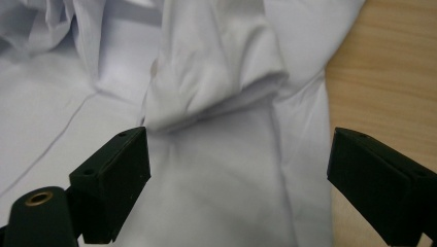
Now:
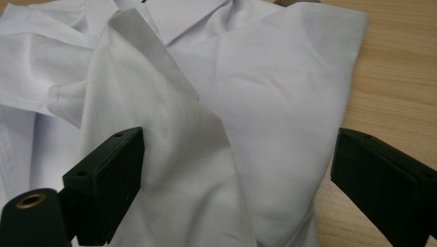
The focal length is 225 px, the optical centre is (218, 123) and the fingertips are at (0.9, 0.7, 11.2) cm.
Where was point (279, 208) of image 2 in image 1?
[299, 61]
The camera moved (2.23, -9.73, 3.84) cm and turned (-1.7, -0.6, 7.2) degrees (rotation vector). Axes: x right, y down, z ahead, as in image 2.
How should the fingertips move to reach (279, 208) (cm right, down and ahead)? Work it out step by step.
Same point in image 1: (299, 61)
Lens distortion: small
Corrected for the turn = (299, 61) rotated by (1.7, 0.6, -7.2) degrees = (293, 44)
Parallax in y = 44 - 208 = -164 px
Pixels from centre = 44 - 123 = -79 px
Depth = (focal length * move down - pixels from centre * move ahead) / parallax = (225 * (-9.73) - (-79) * 3.84) / (-164) = (-2189.25 - (-303.36)) / (-164) = -1885.89 / (-164) = 11.5 cm
Right of the camera = (x - centre x) * depth / focal length = (279 - 218) * 11.5 / 225 = 3.1 cm
Down from the camera = (y - centre y) * depth / focal length = (208 - 123) * 11.5 / 225 = 4.3 cm
Offset = (right, down, depth) - fingertips = (3.1, 4.3, 11.5) - (0.9, 0.7, 11.2) = (2.2, 3.6, 0.3) cm
Would closing now pinch that exact spot? no
